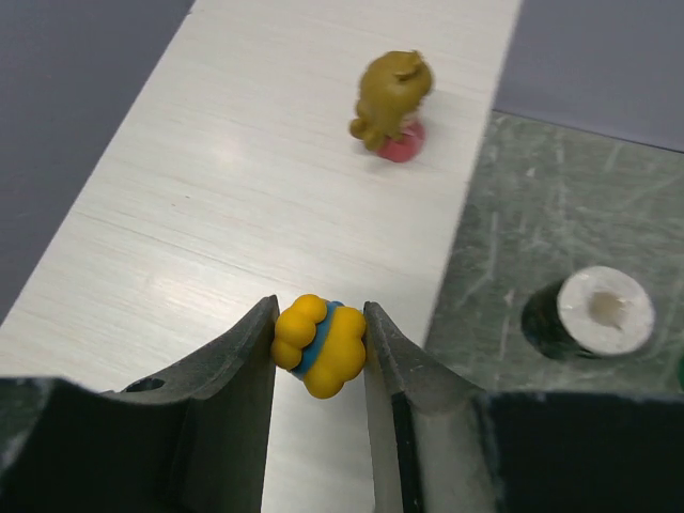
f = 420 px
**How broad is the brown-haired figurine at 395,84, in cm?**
Just about 3.0 cm.

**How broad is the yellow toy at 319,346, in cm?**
Just about 2.9 cm.

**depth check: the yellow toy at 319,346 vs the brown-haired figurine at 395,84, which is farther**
The brown-haired figurine is farther.

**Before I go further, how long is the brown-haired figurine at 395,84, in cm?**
About 5.4 cm, I think.

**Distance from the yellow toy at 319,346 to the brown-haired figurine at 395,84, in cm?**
I'd say 12.5 cm.

